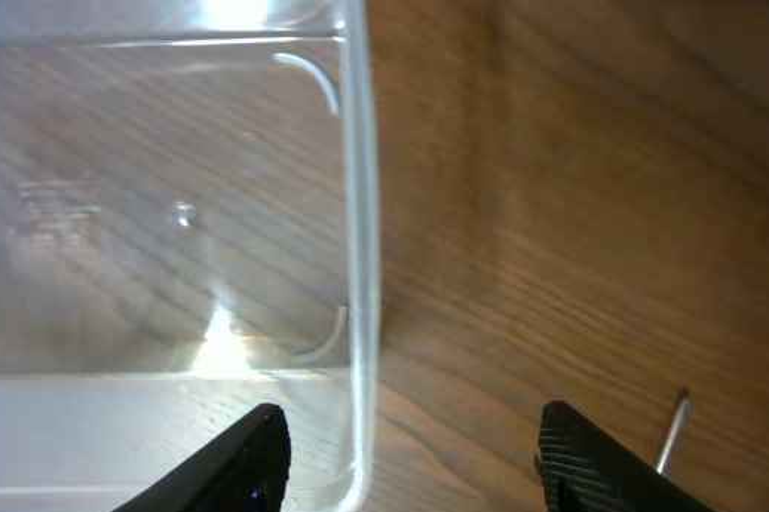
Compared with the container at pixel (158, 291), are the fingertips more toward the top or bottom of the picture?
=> The fingertips are nearer the bottom of the picture than the container at pixel (158, 291).
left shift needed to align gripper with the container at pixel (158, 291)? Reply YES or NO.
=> YES
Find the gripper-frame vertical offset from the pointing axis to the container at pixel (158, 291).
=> Go 3.9 cm down.
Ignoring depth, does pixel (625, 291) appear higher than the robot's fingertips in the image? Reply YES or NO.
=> YES.
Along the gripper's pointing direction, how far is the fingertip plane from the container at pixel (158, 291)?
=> That'd be 13.8 cm.
